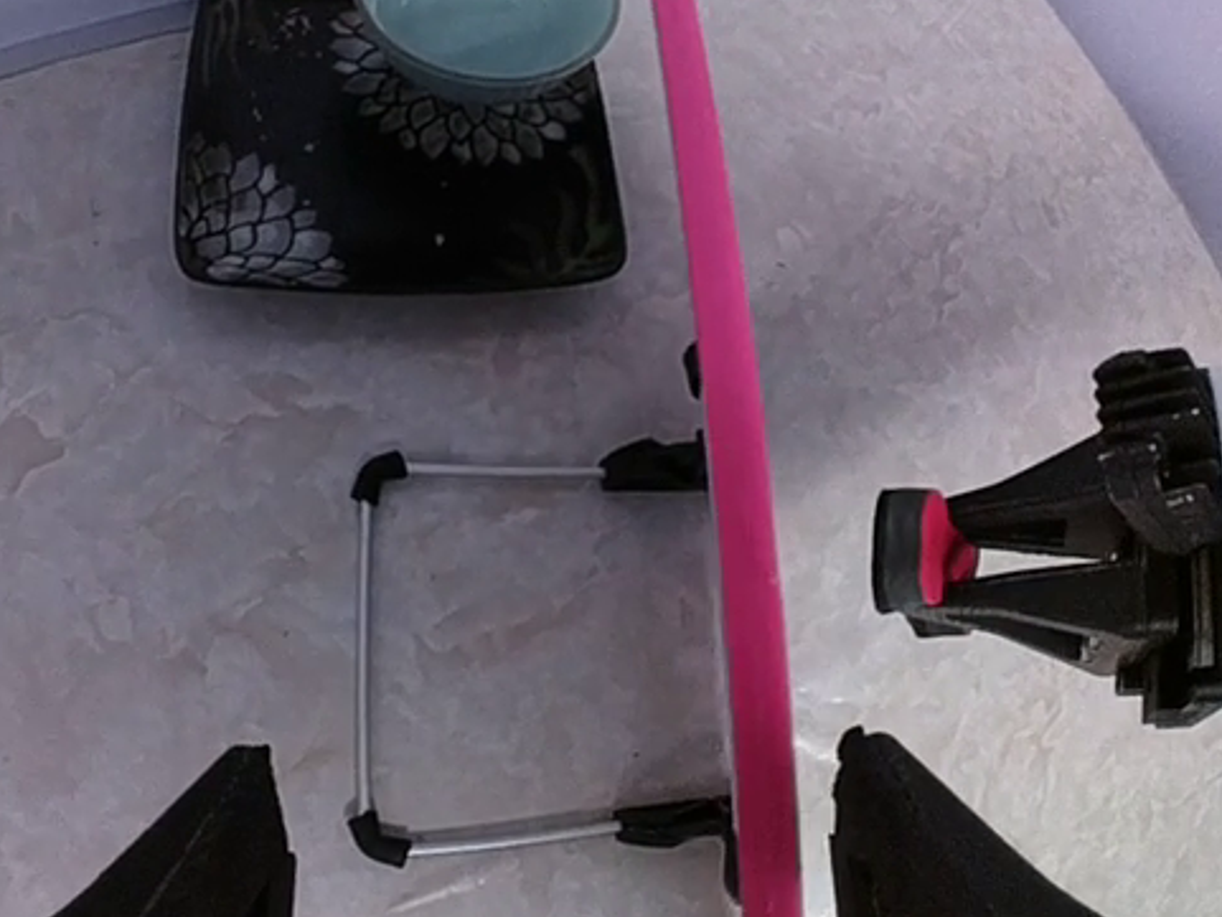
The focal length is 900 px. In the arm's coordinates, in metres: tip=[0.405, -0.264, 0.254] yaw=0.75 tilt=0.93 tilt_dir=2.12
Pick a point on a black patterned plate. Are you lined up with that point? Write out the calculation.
Black patterned plate: at (329, 179)
Spot straight below the gripper: (387, 758)
Error right in the picture ≈ -0.040 m
Error up in the picture ≈ 0.239 m
Picture right, in the arm's axes = (cos(yaw), sin(yaw)) = (cos(0.75), sin(0.75)) = (0.732, 0.682)
Picture up, in the arm's axes = (-sin(yaw), cos(yaw)) = (-0.682, 0.732)
Move = error right × picture right + error up × picture up = -0.040 × (0.732, 0.682) + 0.239 × (-0.682, 0.732) = (-0.192, 0.148) m
Goal = tip + move = (0.405, -0.264) + (-0.192, 0.148) = (0.213, -0.116) m
Length of the move = √((-0.192)² + 0.148²) = 0.242 m
Lined up (within 0.02 m)? 0.242 ≥ 0.02, so no
